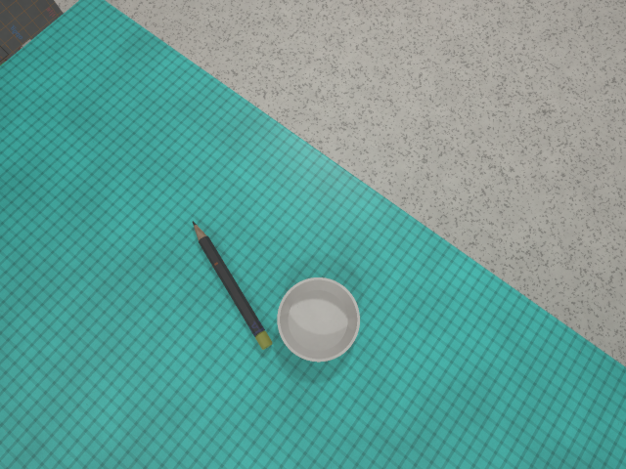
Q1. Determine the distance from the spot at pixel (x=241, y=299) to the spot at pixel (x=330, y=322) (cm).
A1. 8

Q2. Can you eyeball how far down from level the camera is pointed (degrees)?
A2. 74

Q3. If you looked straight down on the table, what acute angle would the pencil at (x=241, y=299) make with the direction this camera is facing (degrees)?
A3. 37

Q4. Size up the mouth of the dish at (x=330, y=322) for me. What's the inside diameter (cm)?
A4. 6

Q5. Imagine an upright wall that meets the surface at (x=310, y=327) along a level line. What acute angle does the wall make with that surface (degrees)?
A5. 90

